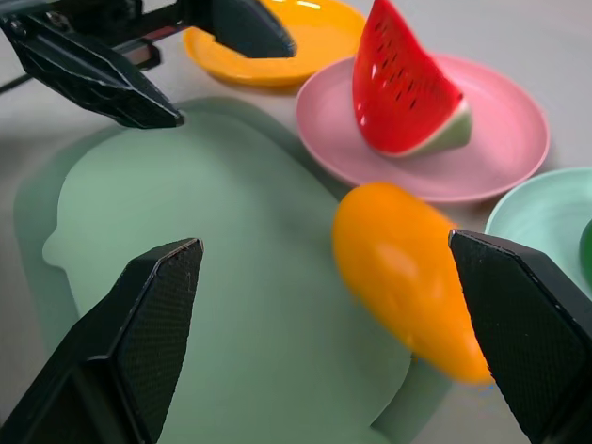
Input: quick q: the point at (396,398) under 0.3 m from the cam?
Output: yes
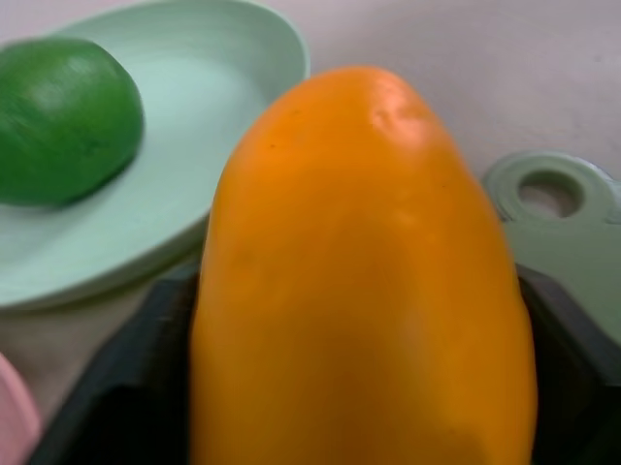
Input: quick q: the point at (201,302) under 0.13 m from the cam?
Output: yes
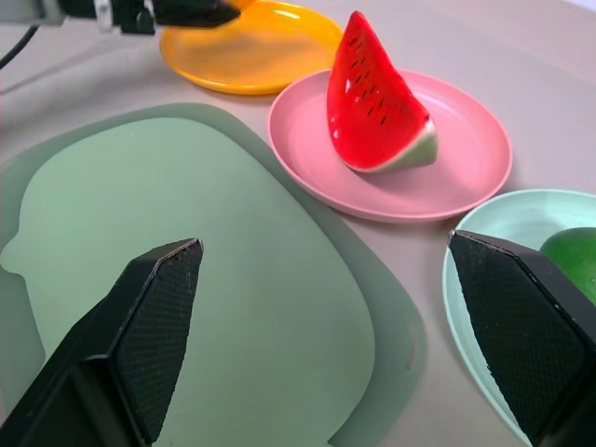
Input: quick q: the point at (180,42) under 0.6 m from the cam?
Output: yes
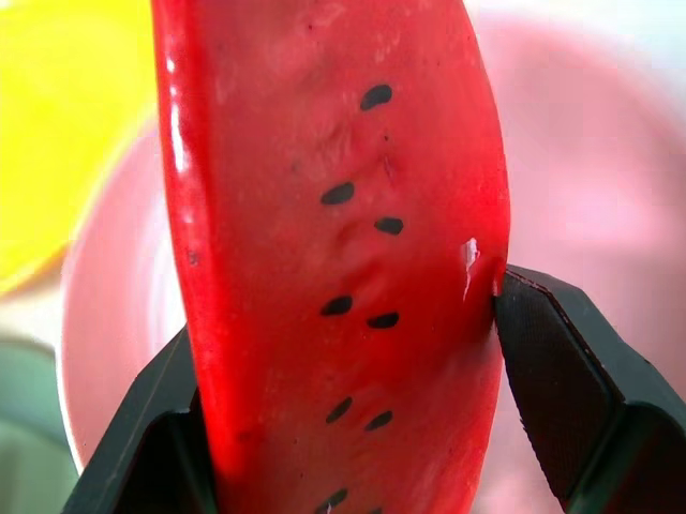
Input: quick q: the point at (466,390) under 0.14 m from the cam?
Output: yes
